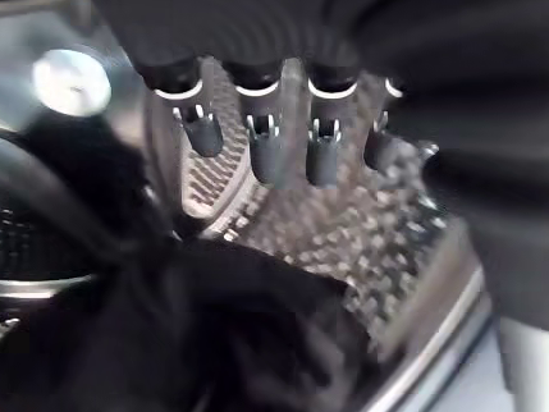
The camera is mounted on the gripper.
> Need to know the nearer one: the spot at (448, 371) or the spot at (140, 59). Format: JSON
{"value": "spot at (140, 59)"}
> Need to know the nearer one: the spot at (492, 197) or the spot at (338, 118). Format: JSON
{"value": "spot at (492, 197)"}
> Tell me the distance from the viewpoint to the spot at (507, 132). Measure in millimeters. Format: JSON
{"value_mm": 60}
